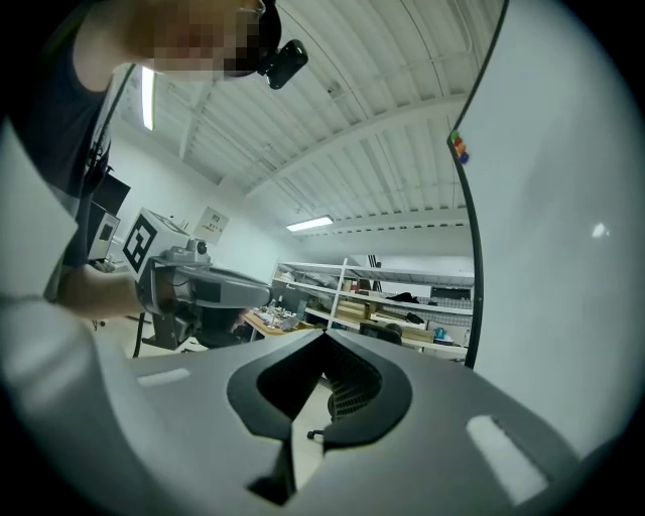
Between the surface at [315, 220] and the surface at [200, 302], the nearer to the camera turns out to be the surface at [200, 302].
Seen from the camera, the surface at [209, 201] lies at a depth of 222 cm.
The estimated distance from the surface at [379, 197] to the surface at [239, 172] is 244 cm.
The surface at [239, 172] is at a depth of 232 cm.
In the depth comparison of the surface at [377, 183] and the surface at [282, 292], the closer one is the surface at [377, 183].
